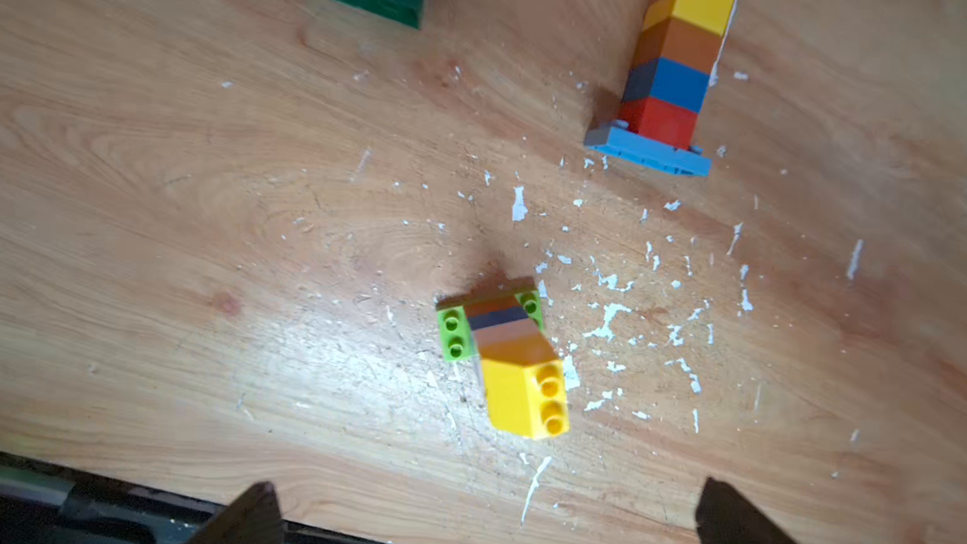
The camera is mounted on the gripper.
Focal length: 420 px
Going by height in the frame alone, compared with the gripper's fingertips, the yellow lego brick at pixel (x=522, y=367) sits higher.
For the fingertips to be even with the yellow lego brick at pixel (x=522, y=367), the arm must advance 7cm.
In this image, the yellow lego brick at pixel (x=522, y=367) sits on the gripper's right.
